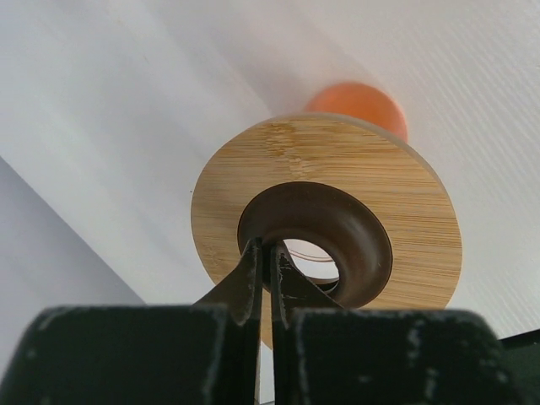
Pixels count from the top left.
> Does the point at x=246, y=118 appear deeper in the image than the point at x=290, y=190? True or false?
True
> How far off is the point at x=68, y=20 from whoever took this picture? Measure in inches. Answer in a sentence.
In camera coordinates, the point at x=68, y=20 has a depth of 12.7 inches.
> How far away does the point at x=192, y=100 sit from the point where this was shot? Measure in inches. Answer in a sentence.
From the look of it, the point at x=192, y=100 is 12.4 inches from the camera.
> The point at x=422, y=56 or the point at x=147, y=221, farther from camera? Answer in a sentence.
Given the point at x=422, y=56 and the point at x=147, y=221, the farther one from the lens is the point at x=147, y=221.
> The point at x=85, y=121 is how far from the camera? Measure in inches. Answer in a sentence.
Relative to the camera, the point at x=85, y=121 sits at a depth of 14.7 inches.
